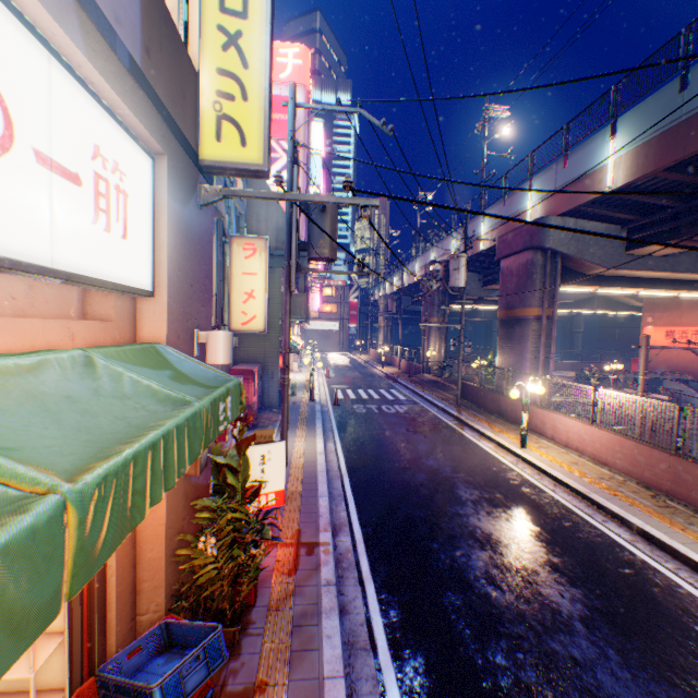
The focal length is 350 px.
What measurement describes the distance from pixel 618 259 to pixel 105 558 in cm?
2090

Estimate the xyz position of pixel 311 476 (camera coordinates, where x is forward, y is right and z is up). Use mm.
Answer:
(8914, -961, -3245)

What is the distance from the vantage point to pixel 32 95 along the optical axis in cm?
192

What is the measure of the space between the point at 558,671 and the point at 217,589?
4245mm

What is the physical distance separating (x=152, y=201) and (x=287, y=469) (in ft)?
24.7

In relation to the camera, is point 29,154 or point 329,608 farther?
point 329,608

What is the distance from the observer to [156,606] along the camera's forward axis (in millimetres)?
3648

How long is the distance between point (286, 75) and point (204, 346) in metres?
42.1

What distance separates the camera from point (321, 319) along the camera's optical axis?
62938mm

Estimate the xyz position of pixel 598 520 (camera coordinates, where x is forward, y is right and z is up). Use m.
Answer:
(7.59, 5.42, -3.73)

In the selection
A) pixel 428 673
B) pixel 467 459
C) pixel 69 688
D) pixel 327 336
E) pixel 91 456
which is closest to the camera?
pixel 91 456

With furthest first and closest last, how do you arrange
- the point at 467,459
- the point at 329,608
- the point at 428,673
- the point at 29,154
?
1. the point at 467,459
2. the point at 329,608
3. the point at 428,673
4. the point at 29,154

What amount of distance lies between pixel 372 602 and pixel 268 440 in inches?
117

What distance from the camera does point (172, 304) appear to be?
3621 millimetres

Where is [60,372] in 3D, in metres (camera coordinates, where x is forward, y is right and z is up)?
(1.98, -1.63, -0.13)

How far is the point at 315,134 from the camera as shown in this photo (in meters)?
38.3

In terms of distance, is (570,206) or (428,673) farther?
(570,206)

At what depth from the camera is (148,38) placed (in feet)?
9.72

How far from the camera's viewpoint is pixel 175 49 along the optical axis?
11.5ft

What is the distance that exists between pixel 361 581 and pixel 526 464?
7431 millimetres

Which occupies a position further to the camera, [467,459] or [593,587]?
[467,459]

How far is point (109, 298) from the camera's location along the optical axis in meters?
3.07

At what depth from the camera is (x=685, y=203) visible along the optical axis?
45.1 ft
